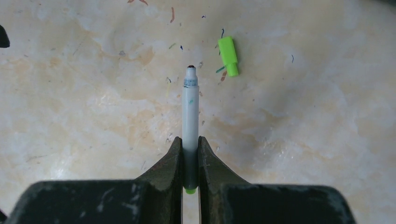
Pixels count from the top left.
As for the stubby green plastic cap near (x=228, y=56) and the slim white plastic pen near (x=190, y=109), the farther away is the stubby green plastic cap.
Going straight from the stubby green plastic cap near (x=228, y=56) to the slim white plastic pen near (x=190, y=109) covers 9 cm.
